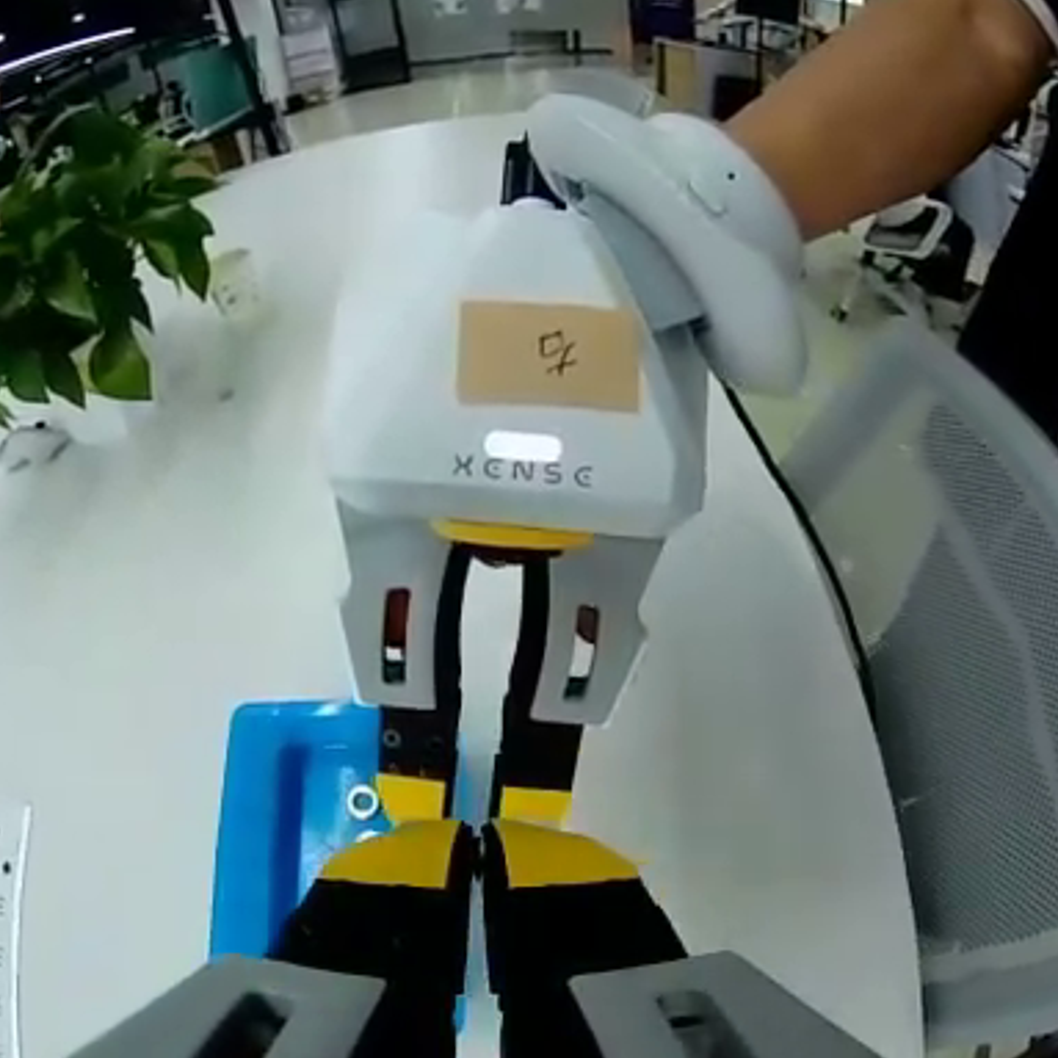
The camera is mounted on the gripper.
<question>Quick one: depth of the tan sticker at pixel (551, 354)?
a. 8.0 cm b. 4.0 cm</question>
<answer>a</answer>
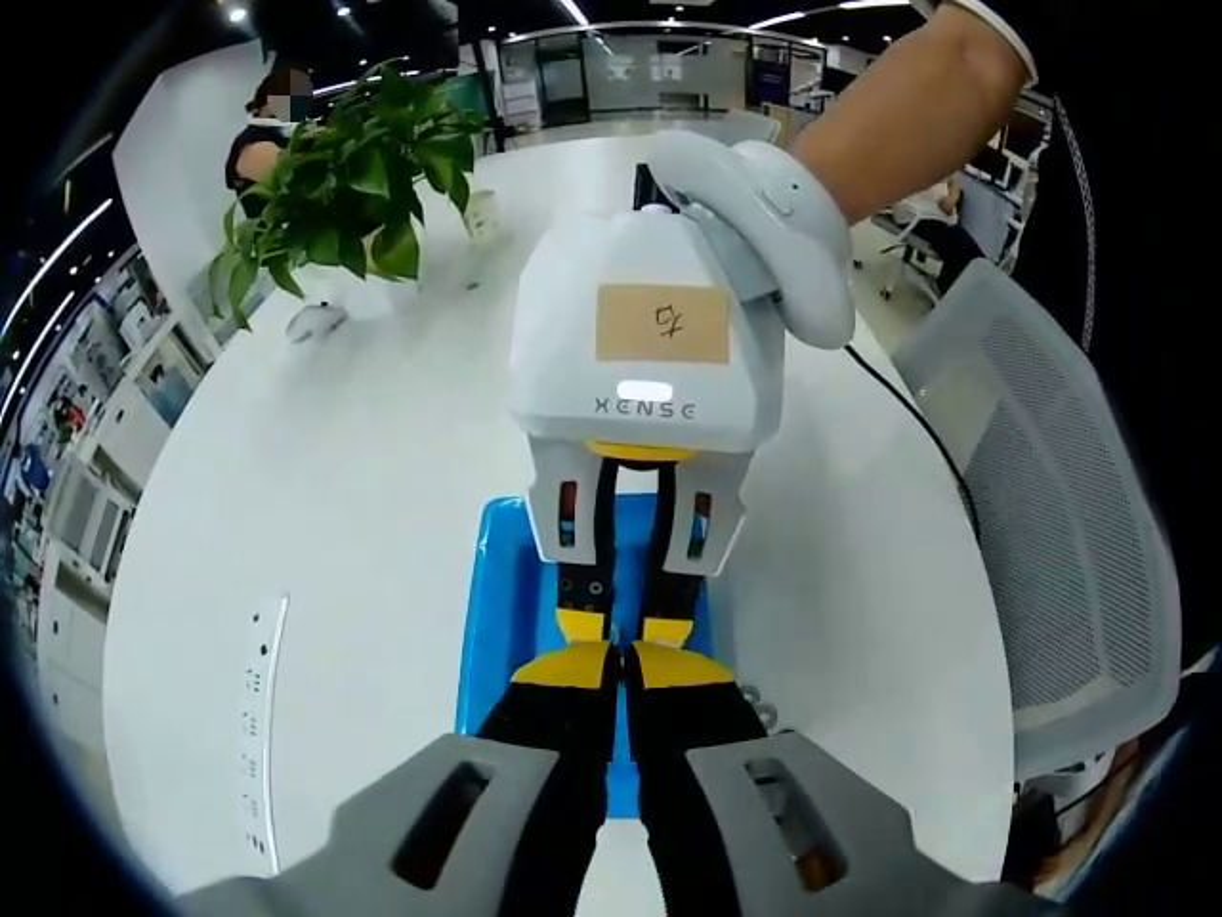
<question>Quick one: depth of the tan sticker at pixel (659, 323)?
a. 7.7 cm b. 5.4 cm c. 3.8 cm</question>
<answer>a</answer>
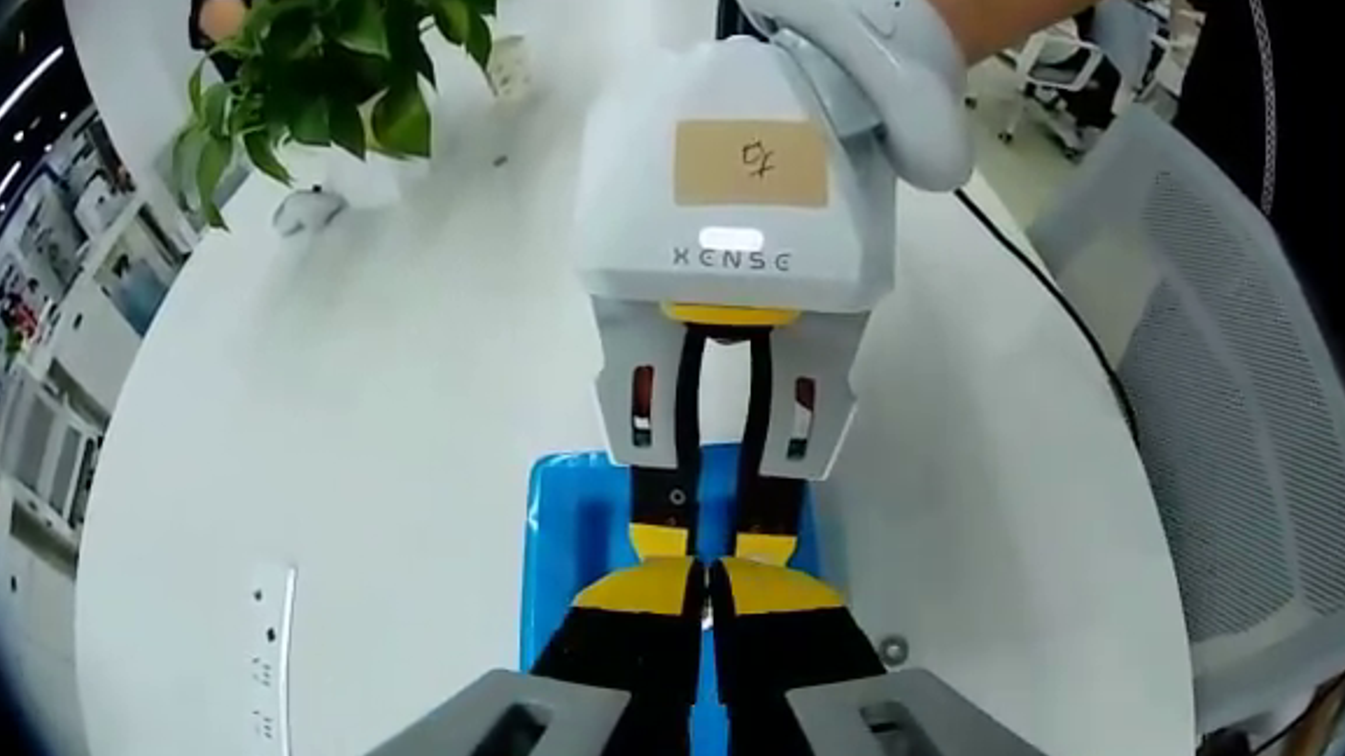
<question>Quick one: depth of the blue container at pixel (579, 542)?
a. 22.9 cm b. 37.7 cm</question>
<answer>a</answer>
